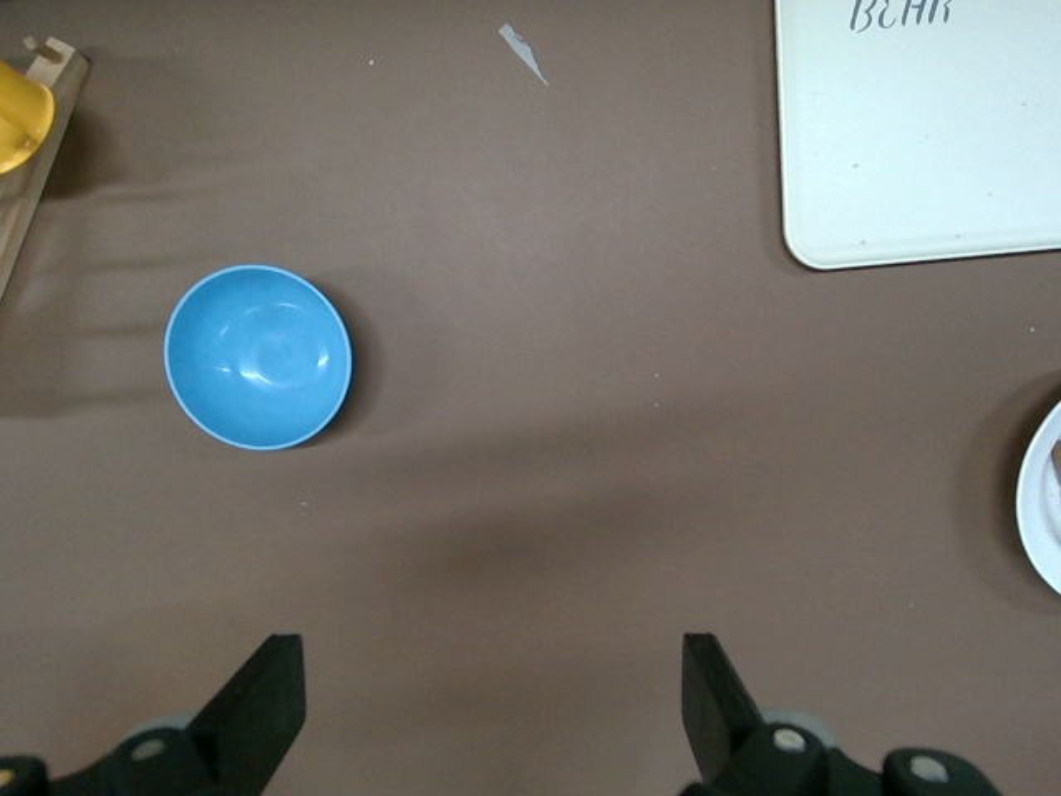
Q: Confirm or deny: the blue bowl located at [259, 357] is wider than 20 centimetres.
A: No.
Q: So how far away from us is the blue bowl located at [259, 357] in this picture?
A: 50 centimetres.
